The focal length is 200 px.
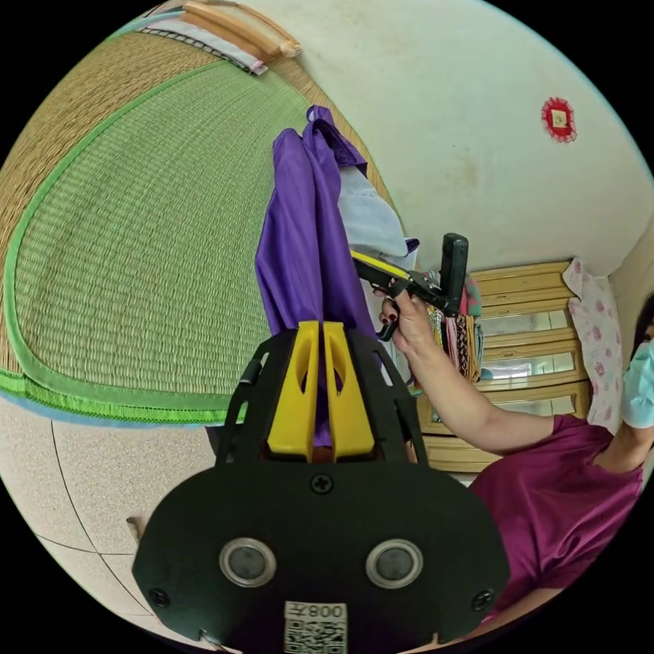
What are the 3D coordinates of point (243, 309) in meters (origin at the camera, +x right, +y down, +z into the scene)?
(-0.116, -0.024, 0.269)

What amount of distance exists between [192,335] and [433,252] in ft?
6.89

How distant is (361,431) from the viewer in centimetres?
6.6

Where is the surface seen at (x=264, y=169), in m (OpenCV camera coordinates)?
(-0.120, -0.308, 0.317)

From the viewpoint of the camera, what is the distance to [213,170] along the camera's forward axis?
22.7cm

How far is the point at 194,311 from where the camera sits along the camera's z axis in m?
0.21

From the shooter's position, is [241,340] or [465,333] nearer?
[241,340]

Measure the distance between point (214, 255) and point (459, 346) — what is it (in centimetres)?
131.2

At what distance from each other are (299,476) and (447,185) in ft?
5.47

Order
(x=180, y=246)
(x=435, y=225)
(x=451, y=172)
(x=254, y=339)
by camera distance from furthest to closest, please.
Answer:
1. (x=435, y=225)
2. (x=451, y=172)
3. (x=254, y=339)
4. (x=180, y=246)

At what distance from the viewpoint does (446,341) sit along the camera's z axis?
114.6 cm

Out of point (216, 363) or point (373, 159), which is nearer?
point (216, 363)

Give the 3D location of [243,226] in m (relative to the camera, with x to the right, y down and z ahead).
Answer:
(-0.127, -0.156, 0.278)

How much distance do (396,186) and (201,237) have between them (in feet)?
4.69

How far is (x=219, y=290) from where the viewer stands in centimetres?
23.9

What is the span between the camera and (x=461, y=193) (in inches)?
43.14

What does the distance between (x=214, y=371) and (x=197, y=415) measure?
0.06 m

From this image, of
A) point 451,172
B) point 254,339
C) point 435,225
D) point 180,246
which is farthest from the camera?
point 435,225

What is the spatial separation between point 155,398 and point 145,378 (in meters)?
0.02

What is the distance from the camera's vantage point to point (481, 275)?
73.95 inches

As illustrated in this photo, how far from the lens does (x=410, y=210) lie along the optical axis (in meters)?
1.35

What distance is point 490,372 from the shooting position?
1809mm

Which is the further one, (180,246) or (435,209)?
(435,209)
